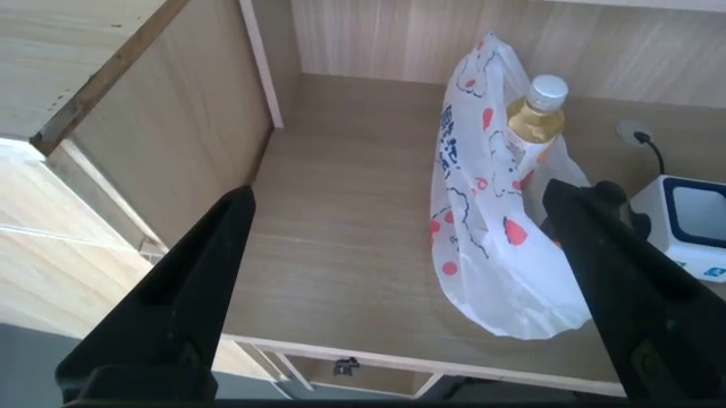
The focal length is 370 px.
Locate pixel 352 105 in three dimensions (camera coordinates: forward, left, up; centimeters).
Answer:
(59.8, 1.3, 16.6)

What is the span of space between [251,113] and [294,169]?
0.092 metres

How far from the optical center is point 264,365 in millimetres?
781

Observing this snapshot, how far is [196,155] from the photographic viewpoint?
39.4cm

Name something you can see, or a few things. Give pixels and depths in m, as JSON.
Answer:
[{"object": "bag", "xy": [488, 227], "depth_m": 0.378}]

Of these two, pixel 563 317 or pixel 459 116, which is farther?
pixel 459 116

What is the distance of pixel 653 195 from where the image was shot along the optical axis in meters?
0.449

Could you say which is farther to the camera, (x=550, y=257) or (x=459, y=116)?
(x=459, y=116)

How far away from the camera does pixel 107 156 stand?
277 mm

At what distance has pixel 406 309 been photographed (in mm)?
419

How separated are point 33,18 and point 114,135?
0.123 m

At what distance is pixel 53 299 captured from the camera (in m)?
0.595

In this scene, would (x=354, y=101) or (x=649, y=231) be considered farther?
(x=354, y=101)

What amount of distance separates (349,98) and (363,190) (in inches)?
7.31

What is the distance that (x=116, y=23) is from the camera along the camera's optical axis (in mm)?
298

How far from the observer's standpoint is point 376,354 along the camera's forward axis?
0.393 meters

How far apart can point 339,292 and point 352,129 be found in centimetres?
25.6

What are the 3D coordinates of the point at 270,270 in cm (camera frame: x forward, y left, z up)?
(44.3, 10.5, -6.9)
